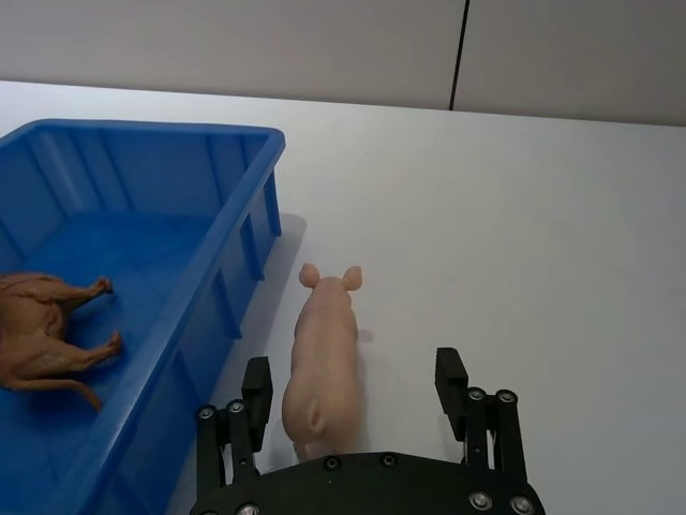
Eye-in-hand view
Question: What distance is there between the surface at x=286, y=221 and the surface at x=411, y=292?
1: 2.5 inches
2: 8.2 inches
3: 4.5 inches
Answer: 3

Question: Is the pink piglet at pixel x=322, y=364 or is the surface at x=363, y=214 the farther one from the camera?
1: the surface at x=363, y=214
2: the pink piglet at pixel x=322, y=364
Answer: 1

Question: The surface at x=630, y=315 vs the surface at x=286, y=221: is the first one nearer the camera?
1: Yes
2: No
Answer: 1

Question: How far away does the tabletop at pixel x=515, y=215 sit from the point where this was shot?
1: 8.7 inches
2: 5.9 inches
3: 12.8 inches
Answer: 3

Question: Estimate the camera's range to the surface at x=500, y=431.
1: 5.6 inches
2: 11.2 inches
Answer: 1

